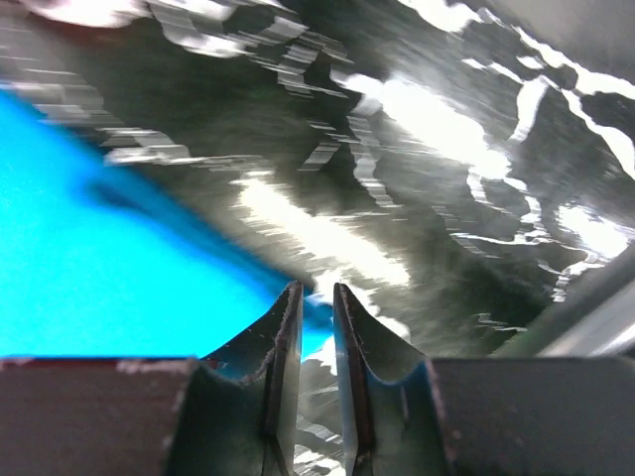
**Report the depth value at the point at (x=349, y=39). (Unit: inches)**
5in.

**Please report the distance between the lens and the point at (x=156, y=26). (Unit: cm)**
13cm.

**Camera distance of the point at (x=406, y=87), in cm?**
14cm.

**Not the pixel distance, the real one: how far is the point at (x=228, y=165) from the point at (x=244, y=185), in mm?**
11mm.

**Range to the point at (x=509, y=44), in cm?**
13cm.

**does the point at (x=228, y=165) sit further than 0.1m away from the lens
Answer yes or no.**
Yes.

